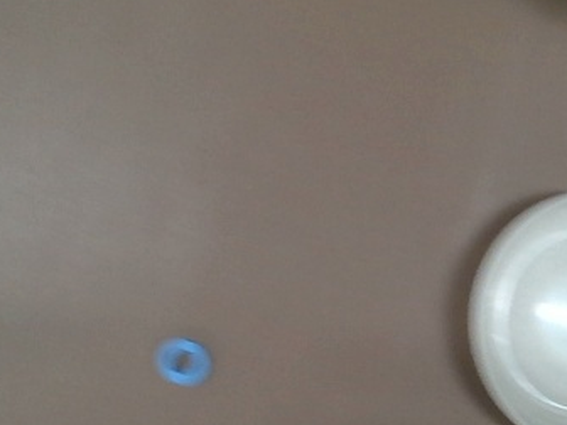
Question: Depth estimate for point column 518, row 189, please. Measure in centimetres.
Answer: It's about 50.6 cm away.

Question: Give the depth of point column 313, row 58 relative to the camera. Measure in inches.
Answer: Estimated at 20.1 in.

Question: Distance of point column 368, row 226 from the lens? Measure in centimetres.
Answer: Close to 50.0 cm.

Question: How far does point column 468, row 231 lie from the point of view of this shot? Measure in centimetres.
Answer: It's about 50.2 cm away.

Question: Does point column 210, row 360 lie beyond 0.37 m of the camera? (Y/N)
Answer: Y

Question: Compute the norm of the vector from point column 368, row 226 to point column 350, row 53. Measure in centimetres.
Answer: Roughly 13.7 cm.

